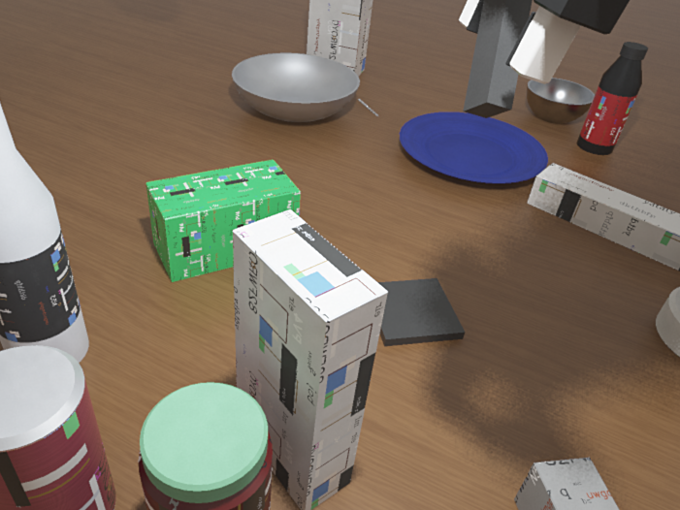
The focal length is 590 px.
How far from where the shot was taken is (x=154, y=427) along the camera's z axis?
0.294 meters

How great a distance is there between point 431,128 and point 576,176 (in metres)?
0.216

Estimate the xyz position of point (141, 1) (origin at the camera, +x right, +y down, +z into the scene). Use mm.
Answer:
(-407, -519, 1189)

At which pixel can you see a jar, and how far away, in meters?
(207, 469), 0.279 meters

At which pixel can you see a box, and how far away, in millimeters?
[305, 349], 297 millimeters

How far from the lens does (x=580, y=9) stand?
7.94 inches

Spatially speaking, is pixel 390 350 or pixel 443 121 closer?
pixel 390 350

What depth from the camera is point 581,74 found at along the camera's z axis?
3.540 feet

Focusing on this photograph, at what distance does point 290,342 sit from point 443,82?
783mm

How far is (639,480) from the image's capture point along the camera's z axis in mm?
425

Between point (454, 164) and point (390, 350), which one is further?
point (454, 164)

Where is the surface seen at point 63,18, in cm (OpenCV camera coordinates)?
(-51.1, -43.6, 106.9)

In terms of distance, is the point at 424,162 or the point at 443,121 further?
the point at 443,121

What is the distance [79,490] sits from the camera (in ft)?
1.031

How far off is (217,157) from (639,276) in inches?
19.58

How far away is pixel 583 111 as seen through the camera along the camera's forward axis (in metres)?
0.868

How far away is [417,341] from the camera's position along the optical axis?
50.8cm

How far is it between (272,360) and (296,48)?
0.838 m

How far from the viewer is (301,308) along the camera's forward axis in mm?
285
